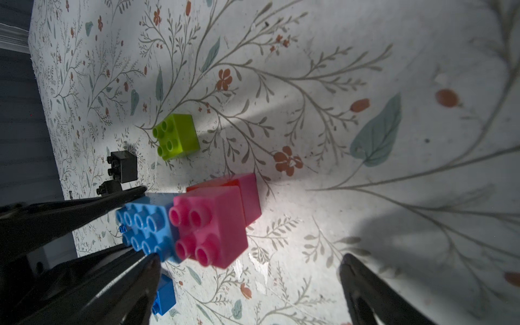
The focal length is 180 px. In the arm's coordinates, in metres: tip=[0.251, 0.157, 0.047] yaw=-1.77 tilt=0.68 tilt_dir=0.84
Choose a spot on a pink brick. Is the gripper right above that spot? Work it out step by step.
Pink brick: at (206, 212)
Going straight down, the gripper lands at: (286, 230)
Error right in the image ~ -0.016 m
Error up in the image ~ 0.027 m
Image right, in the arm's axes = (cos(yaw), sin(yaw)) = (cos(-1.77), sin(-1.77)) = (-0.198, -0.980)
Image up, in the arm's axes = (-sin(yaw), cos(yaw)) = (0.980, -0.198)
Move = error right * image right + error up * image up = -0.016 * (-0.198, -0.980) + 0.027 * (0.980, -0.198) = (0.030, 0.010) m
Goal = tip + move = (0.251, 0.157) + (0.030, 0.010) = (0.281, 0.167) m
Length of the move = sqrt(0.030**2 + 0.010**2) = 0.032 m
Lined up (within 0.02 m)? 0.032 >= 0.02, so no
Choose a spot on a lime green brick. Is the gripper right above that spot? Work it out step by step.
Lime green brick: at (174, 132)
Going straight down, the gripper lands at: (286, 230)
Error right in the image ~ -0.093 m
Error up in the image ~ 0.063 m
Image right, in the arm's axes = (cos(yaw), sin(yaw)) = (cos(-1.77), sin(-1.77)) = (-0.198, -0.980)
Image up, in the arm's axes = (-sin(yaw), cos(yaw)) = (0.980, -0.198)
Move = error right * image right + error up * image up = -0.093 * (-0.198, -0.980) + 0.063 * (0.980, -0.198) = (0.080, 0.079) m
Goal = tip + move = (0.251, 0.157) + (0.080, 0.079) = (0.331, 0.236) m
Length of the move = sqrt(0.080**2 + 0.079**2) = 0.112 m
Lined up (within 0.02 m)? 0.112 >= 0.02, so no
